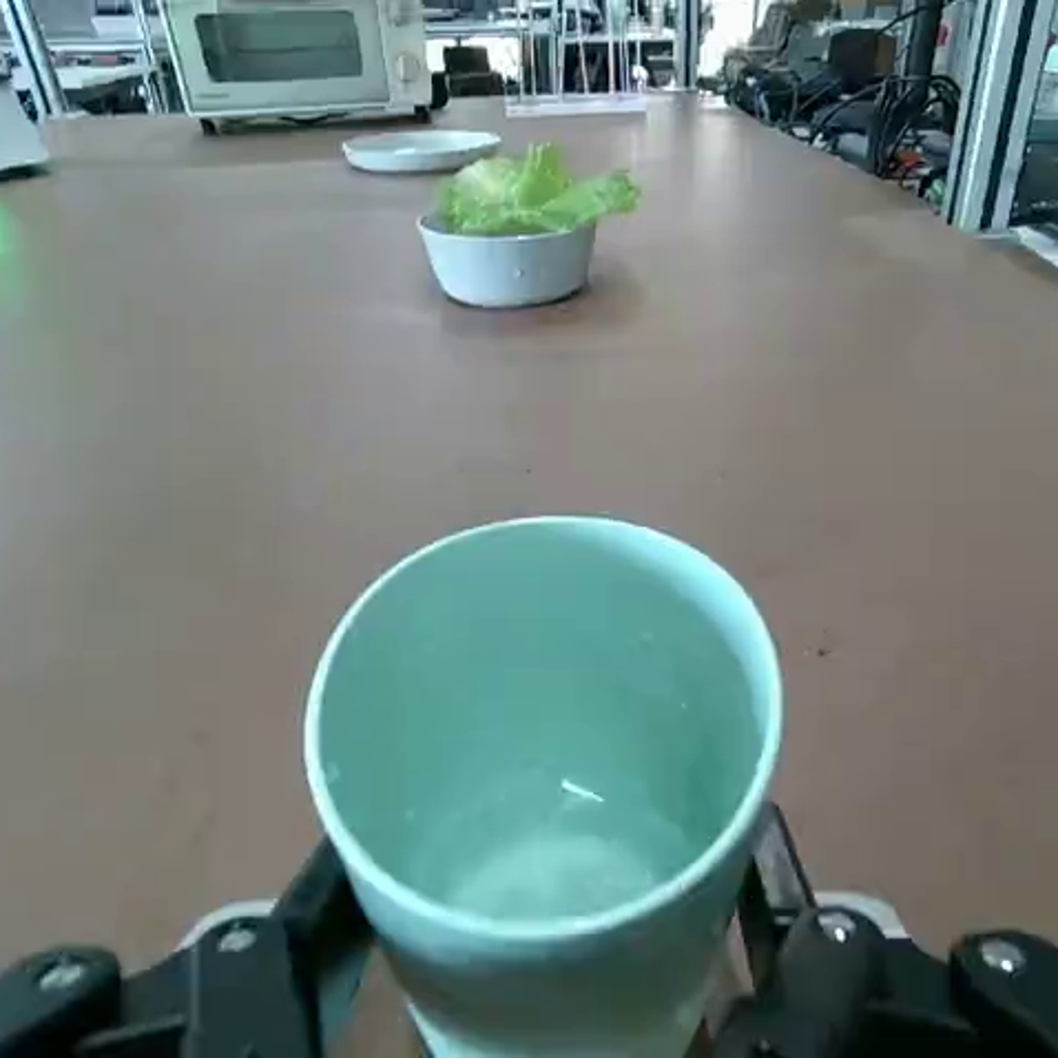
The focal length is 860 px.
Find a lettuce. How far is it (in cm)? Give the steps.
Pixel: (501, 195)
Edges: (440, 199), (627, 179)
Size in pixels = √((627 - 440)² + (199 - 179)²) = 188 px
Physical size ≈ 13.0 cm
Distance = focal length · physical size / size in pixels = 860 · 13.0 / 188 = 59.5 cm
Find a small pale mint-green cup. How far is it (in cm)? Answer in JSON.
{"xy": [545, 713], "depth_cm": 15.9}
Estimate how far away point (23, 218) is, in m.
0.812
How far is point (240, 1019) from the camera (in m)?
0.086
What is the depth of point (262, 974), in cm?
9.8
